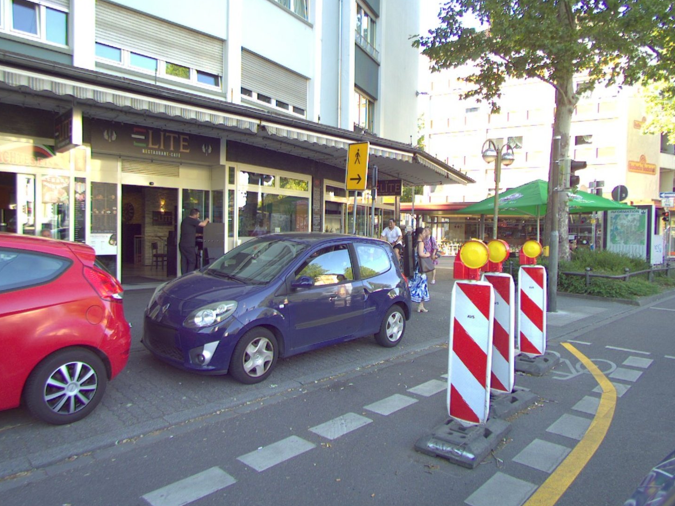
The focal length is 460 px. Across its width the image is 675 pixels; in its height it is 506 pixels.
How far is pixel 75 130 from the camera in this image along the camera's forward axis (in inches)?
285

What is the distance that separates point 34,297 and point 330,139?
317 inches

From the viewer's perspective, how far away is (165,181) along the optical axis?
418 inches

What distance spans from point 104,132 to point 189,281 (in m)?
5.54

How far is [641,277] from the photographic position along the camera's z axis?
1181 cm

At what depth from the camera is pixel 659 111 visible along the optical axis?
1098 inches

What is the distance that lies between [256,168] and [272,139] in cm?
102

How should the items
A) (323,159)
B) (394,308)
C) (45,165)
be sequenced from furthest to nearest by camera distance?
1. (323,159)
2. (45,165)
3. (394,308)

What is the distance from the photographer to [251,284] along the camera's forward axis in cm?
474

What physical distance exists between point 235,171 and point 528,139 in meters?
27.4

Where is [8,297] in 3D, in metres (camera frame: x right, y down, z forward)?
(-2.37, 0.31, 3.15)

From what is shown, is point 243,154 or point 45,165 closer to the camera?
point 45,165

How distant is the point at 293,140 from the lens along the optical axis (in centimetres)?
1163

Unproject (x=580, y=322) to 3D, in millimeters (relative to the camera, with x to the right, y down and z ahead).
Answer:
(4184, 1158, 8508)

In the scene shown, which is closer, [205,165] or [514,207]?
[205,165]

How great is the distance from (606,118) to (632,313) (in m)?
26.2

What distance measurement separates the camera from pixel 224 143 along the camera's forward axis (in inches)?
430

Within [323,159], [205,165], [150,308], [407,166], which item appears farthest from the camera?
[407,166]

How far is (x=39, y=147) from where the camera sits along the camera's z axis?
8043 millimetres

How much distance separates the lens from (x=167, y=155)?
9.89m

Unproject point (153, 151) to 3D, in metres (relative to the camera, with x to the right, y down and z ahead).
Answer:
(-3.96, -2.12, 9.62)

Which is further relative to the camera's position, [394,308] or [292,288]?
[394,308]

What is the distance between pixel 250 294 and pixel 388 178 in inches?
547
